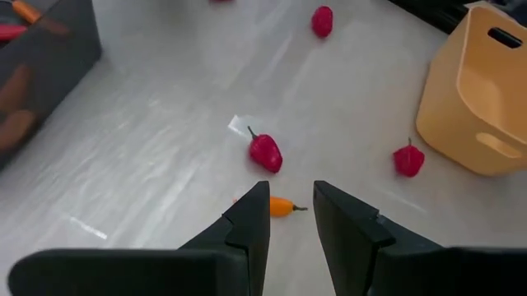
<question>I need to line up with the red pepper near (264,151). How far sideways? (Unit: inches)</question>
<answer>left 0.5 in</answer>
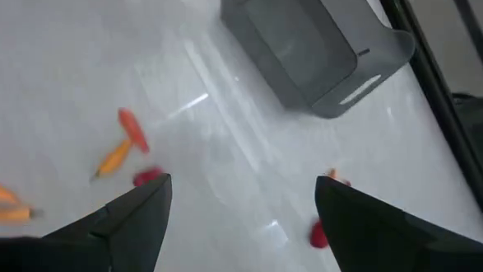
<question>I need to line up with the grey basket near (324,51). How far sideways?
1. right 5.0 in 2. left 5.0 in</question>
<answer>1</answer>
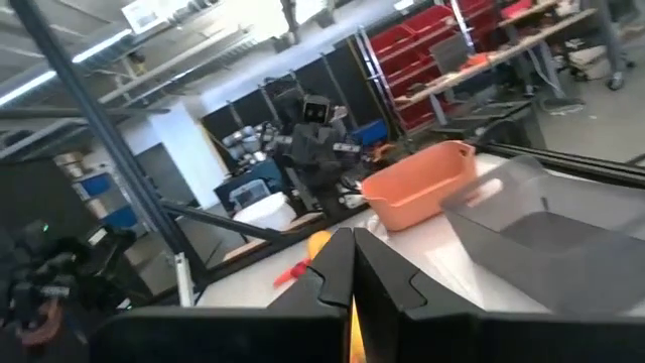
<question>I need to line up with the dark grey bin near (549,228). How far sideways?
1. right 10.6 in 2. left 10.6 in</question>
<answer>1</answer>
